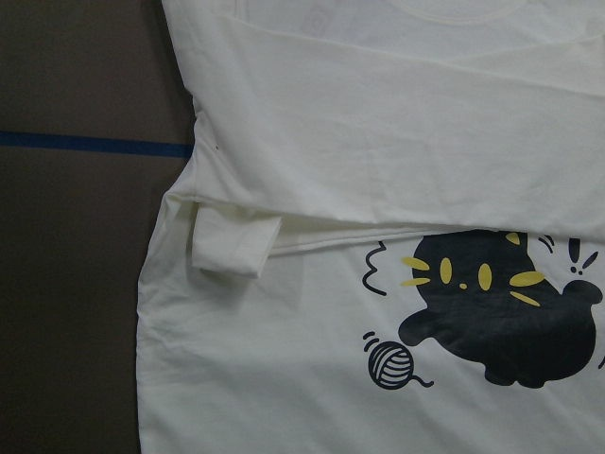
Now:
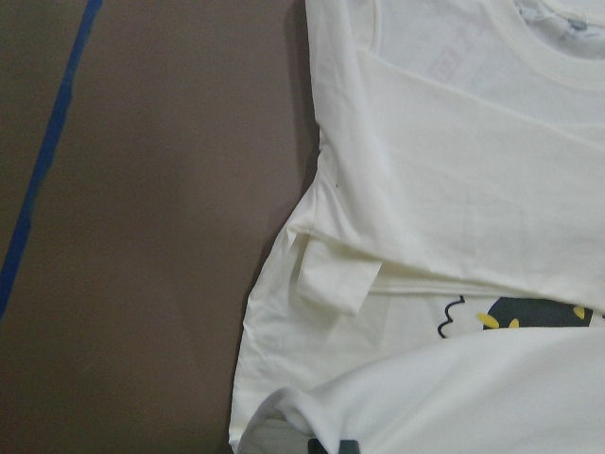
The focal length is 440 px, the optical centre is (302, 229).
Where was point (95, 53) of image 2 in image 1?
out of view
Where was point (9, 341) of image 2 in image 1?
out of view
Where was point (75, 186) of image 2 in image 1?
out of view
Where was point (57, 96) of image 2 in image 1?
out of view
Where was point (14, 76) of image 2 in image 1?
out of view
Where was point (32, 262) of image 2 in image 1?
out of view
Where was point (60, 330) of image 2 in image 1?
out of view
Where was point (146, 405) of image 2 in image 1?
out of view
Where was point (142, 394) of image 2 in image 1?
out of view
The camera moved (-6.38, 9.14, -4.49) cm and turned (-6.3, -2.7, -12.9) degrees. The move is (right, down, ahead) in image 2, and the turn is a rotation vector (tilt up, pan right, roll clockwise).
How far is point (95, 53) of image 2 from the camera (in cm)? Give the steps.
Match in image 1: out of view, so can't triangulate
Estimated depth ~ 31.5 cm
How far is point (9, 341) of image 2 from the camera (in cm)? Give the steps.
Match in image 1: out of view, so can't triangulate
Estimated depth ~ 29.3 cm
